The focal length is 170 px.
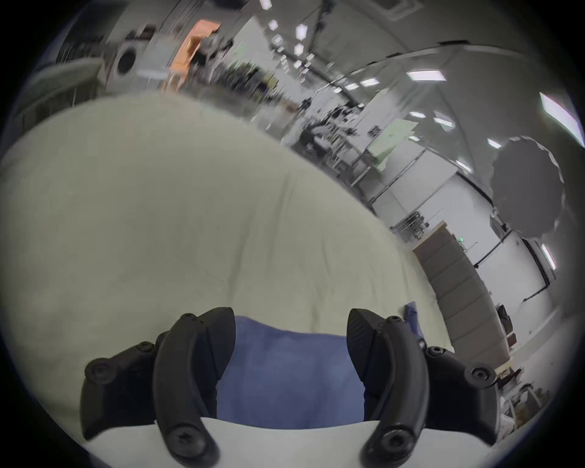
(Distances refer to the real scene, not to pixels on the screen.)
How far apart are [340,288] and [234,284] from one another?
0.682 feet

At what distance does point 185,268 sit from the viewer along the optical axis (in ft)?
0.544

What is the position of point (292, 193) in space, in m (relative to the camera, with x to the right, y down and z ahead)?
(0.001, -0.107, 0.444)

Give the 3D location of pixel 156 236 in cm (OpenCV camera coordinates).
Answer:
(-15.8, 0.2, 16.1)

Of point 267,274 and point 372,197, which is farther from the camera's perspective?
point 372,197

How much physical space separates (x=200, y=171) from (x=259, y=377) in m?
0.324

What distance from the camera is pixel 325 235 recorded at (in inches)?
16.22

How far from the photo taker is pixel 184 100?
44.2 centimetres

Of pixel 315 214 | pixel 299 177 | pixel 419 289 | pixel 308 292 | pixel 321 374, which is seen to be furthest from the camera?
pixel 419 289

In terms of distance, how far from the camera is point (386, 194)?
3.097 m

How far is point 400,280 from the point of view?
0.608m

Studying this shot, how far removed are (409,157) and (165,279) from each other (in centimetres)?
407.4

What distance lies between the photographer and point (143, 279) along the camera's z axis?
0.127m

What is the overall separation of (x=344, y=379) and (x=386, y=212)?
10.699 ft

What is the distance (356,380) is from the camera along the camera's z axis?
7.69 inches

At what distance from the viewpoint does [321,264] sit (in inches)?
12.95

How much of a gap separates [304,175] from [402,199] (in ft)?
9.373

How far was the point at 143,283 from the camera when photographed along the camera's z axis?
0.407ft

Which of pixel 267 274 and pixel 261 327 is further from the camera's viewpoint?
pixel 267 274

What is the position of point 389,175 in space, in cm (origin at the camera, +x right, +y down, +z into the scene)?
(208.3, -127.5, 319.8)

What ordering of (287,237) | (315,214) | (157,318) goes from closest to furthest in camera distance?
(157,318)
(287,237)
(315,214)

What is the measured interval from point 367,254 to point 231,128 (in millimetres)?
624

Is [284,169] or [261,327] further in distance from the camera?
[284,169]
